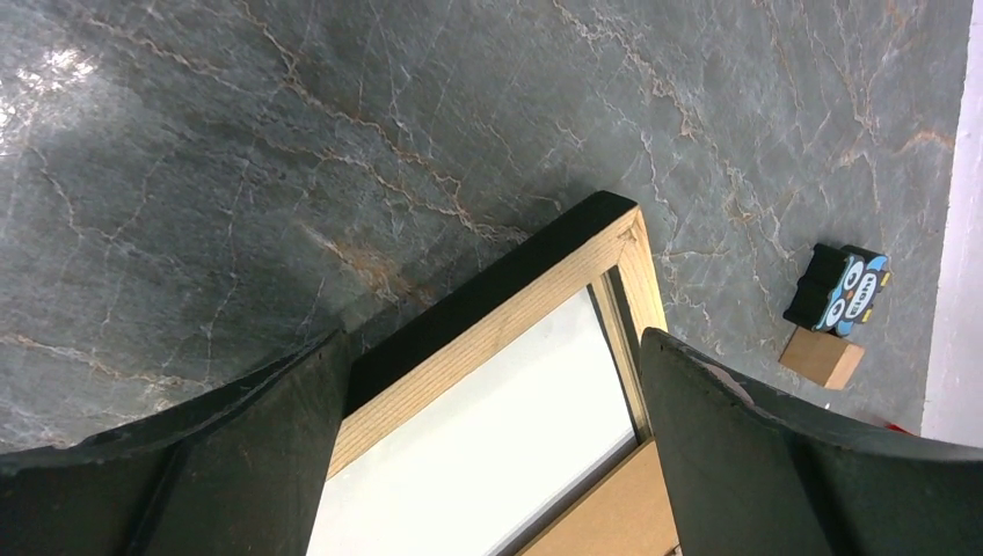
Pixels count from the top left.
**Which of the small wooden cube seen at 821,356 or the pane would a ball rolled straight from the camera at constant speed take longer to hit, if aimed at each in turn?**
the small wooden cube

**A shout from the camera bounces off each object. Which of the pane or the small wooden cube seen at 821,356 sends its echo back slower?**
the small wooden cube

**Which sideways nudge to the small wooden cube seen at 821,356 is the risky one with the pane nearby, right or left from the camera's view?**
left

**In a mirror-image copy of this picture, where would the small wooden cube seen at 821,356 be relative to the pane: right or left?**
left

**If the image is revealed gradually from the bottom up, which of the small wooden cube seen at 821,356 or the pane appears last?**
the small wooden cube

